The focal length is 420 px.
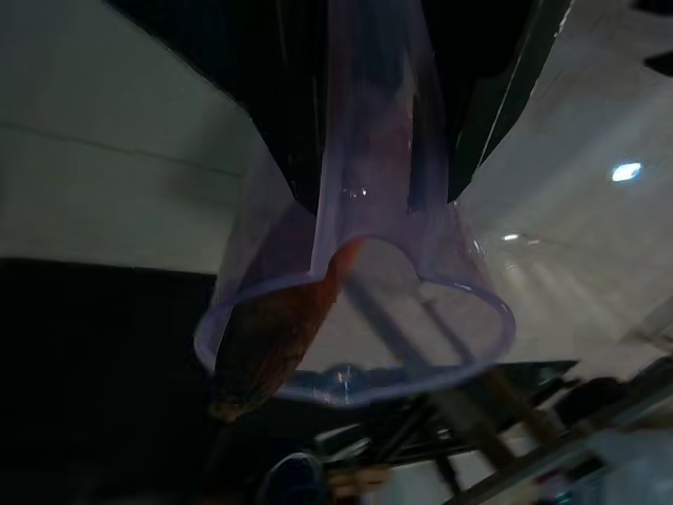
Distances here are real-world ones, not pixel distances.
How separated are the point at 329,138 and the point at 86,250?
3.256 feet

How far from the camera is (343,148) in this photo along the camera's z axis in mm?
83

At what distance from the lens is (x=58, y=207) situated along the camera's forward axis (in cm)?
85.5

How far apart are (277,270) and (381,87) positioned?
4.4cm

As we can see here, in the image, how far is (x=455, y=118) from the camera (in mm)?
74

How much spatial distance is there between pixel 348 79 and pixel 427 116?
0.018m

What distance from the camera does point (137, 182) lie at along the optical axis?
86.1 cm

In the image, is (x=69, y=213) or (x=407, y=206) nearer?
(x=407, y=206)

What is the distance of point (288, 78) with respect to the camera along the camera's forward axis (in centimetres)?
6.4

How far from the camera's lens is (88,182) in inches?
33.34

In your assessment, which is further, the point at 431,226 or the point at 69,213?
the point at 69,213

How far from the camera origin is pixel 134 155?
0.838 meters

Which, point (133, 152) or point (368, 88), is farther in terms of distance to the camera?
point (133, 152)

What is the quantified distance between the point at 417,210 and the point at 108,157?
906 millimetres

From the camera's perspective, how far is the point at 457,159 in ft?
0.265

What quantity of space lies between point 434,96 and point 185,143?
843 mm

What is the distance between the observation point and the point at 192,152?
84.8 centimetres

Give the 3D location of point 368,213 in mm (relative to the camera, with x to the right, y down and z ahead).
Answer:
(7, -9, 85)

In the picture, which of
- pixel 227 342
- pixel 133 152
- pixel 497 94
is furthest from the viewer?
pixel 133 152

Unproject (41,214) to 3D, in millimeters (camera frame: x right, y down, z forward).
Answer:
(-608, -93, 854)

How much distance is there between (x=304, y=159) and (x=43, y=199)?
976 mm

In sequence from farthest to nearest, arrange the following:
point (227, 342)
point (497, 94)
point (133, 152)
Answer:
point (133, 152), point (227, 342), point (497, 94)

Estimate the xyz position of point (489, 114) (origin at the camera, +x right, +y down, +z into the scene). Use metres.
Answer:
(0.026, -0.025, 0.071)
